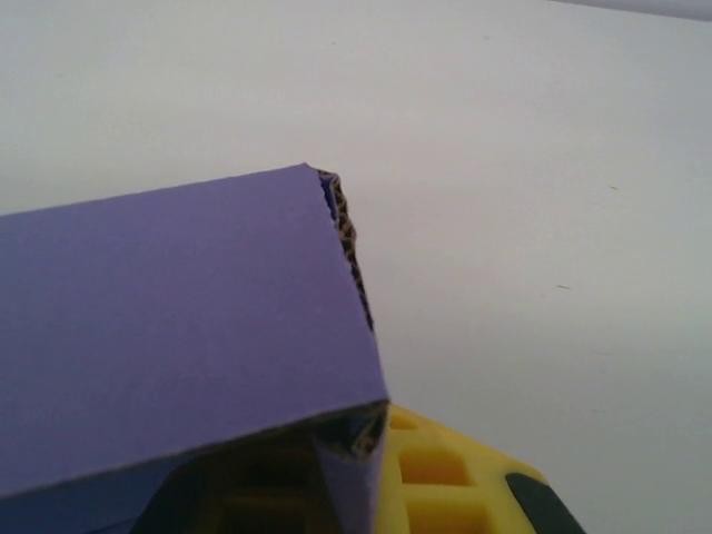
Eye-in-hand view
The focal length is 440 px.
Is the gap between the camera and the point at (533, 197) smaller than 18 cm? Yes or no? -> no
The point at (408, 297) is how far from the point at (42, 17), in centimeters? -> The distance is about 34 cm.
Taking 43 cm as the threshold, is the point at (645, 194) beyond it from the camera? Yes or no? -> no
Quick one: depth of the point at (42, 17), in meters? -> Somewhere near 0.32 m.
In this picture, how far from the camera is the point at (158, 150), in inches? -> 11 in or so.
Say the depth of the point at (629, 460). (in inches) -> Close to 8 in.
